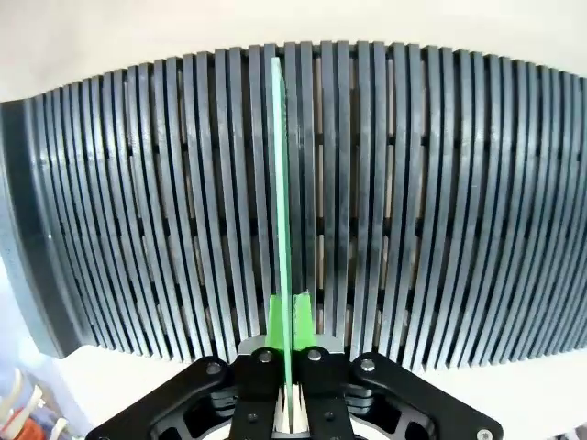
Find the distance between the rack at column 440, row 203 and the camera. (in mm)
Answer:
The depth is 148 mm.
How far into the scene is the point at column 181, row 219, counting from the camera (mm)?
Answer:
The depth is 161 mm.
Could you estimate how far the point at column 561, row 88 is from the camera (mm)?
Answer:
Looks like 119 mm.
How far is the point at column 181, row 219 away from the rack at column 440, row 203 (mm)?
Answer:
About 127 mm.
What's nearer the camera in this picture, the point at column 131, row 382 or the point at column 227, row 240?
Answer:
The point at column 227, row 240.
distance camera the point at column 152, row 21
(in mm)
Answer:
Maybe 145 mm.
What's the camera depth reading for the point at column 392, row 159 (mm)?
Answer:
Close to 150 mm.
